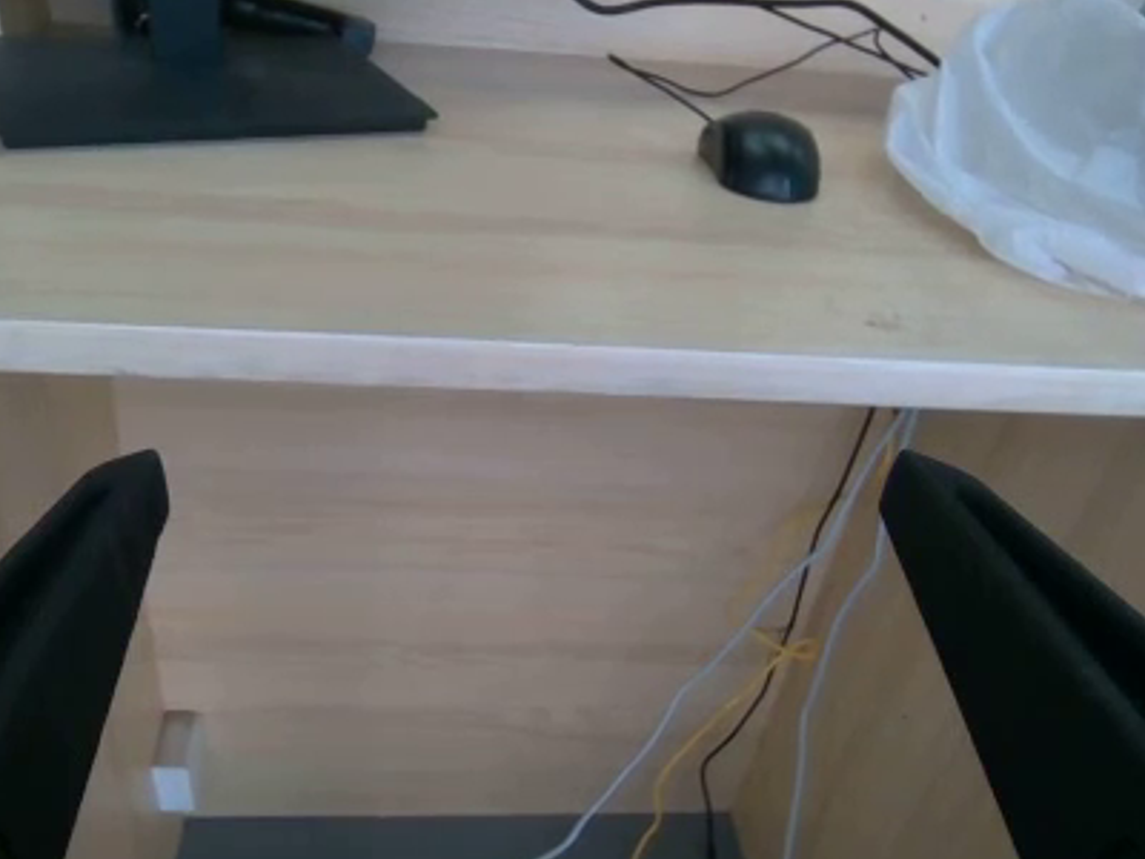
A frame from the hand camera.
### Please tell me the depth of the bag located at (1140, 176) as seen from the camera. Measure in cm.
36.7 centimetres.

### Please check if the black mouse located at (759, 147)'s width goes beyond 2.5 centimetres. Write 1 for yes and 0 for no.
1

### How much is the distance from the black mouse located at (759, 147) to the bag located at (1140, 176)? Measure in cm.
16.2 centimetres.

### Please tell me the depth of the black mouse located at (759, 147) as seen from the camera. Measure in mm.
462 millimetres.

